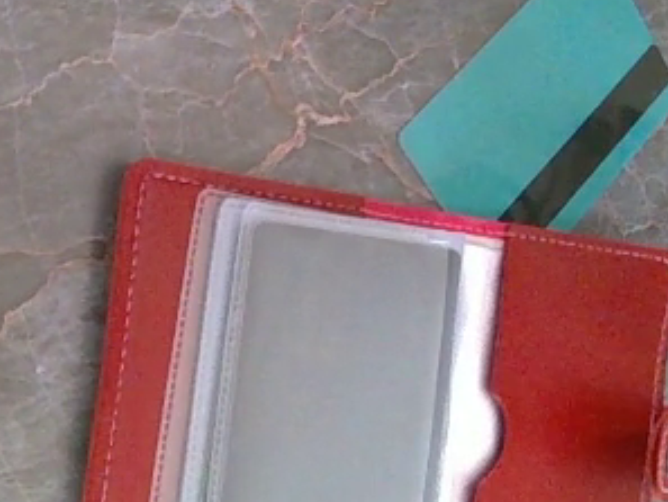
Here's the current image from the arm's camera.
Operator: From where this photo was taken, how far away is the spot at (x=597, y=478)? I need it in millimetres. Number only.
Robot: 244
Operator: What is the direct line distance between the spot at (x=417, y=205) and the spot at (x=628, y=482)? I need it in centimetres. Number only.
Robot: 9.7
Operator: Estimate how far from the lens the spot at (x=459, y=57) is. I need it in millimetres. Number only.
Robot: 223
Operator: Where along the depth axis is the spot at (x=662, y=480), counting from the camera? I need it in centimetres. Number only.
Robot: 22.1
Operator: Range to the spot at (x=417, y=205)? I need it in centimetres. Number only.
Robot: 21.8
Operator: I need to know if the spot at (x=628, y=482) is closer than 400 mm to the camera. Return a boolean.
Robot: True
